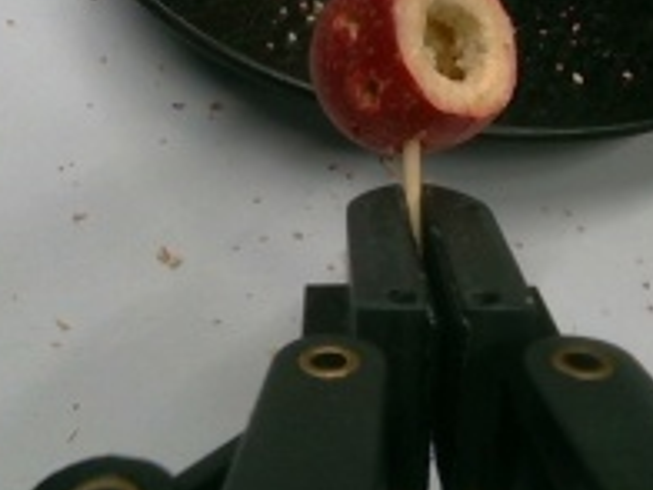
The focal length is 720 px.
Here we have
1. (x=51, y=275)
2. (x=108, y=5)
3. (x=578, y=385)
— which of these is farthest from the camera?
(x=108, y=5)

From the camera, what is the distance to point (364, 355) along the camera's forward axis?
0.235ft

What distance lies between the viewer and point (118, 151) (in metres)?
0.166

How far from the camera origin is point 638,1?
8.25 inches

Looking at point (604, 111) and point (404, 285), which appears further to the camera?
point (604, 111)

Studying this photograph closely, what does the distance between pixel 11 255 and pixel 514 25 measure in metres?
0.143

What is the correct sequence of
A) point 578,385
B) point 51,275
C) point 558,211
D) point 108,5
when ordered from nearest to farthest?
point 578,385 → point 51,275 → point 558,211 → point 108,5

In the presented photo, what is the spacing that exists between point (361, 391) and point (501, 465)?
0.84 inches

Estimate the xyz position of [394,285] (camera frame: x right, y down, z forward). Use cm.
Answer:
(0.8, 0.4, 8.0)

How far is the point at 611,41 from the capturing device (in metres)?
0.195

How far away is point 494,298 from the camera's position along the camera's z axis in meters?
0.077

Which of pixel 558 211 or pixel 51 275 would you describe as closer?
pixel 51 275

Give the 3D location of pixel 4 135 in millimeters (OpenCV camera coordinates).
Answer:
(-74, -25, 165)

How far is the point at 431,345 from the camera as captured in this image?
7.9 centimetres

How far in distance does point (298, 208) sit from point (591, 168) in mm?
77

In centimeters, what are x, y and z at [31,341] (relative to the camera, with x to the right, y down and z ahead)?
(-5.5, 1.8, 13.6)

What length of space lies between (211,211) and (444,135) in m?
0.084

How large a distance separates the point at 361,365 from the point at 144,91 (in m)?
0.129

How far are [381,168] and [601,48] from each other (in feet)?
0.239

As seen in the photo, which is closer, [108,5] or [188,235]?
[188,235]

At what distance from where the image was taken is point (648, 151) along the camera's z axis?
18.8 cm

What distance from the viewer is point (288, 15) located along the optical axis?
0.181 meters

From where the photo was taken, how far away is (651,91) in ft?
0.565
